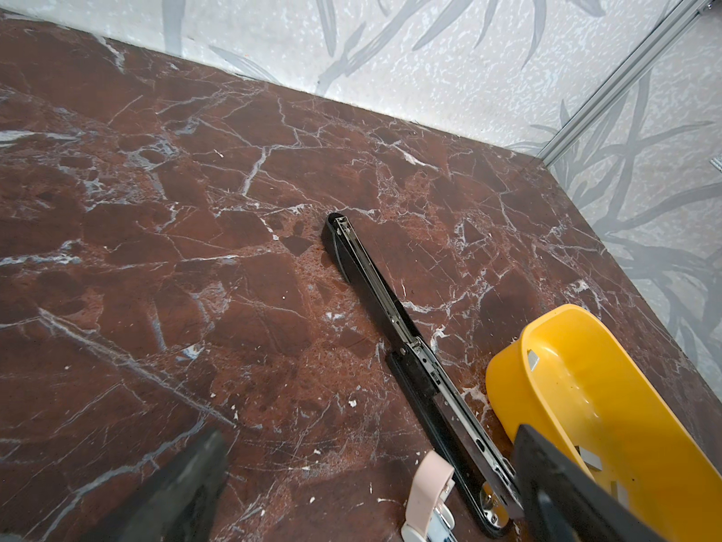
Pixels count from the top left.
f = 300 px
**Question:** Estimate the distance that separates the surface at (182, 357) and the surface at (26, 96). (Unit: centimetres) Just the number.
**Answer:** 26.8

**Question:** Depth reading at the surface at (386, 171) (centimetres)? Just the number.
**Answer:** 43.4

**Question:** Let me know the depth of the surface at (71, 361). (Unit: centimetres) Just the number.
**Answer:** 19.1

